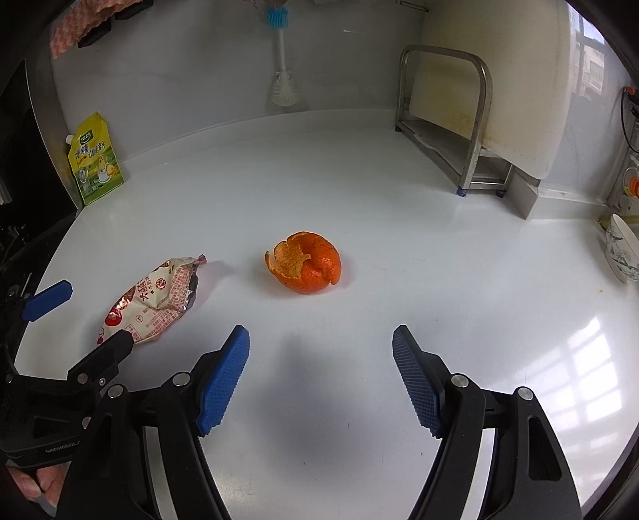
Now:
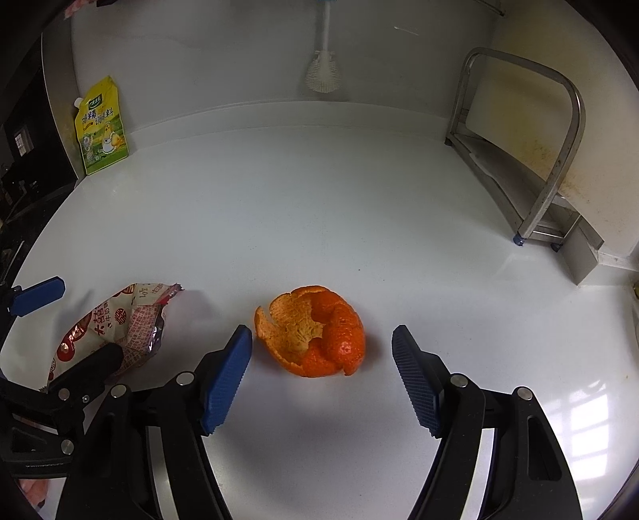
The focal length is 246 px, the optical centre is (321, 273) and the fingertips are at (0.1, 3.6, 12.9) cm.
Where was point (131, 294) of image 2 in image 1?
[168, 267]
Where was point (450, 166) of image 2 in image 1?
[400, 147]
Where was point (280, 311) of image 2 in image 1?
[281, 255]
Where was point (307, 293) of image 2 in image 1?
[297, 237]
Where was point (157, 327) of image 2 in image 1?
[190, 287]
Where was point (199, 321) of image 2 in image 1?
[222, 280]
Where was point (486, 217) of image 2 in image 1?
[433, 181]
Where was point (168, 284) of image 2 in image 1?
[196, 256]
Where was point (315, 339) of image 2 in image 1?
[306, 260]
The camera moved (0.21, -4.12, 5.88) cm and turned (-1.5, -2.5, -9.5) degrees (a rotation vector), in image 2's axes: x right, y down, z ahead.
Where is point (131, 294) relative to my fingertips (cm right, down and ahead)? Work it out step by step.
Same point in image 1: (168, 267)
Lens distortion: too large to triangulate
Depth by eye: about 11.4 cm
Right of the camera: about -11.3 cm
Down from the camera: about 1.3 cm
Offset = (right, down, depth) - fingertips = (-11.3, 1.3, 11.4) - (0.1, 3.6, 12.9) = (-11.4, -2.3, -1.5) cm
Between the fingers? no
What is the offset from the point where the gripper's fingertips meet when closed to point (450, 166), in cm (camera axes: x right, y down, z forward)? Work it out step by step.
Same point in image 1: (400, 147)
Lens distortion: too large to triangulate
Depth by eye: about 25.7 cm
Right of the camera: about 16.3 cm
Down from the camera: about -13.4 cm
Offset = (right, down, depth) - fingertips = (16.3, -13.4, 25.7) - (0.1, 3.6, 12.9) = (16.2, -17.0, 12.8) cm
Between the fingers? no
